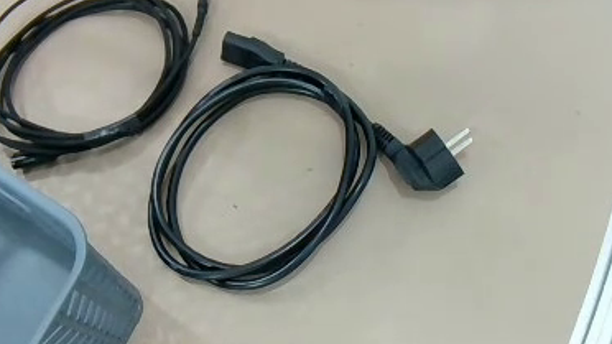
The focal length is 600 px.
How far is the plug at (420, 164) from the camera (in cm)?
38.6
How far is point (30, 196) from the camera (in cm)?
27.4
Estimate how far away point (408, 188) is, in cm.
39.4
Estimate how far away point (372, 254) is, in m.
0.382
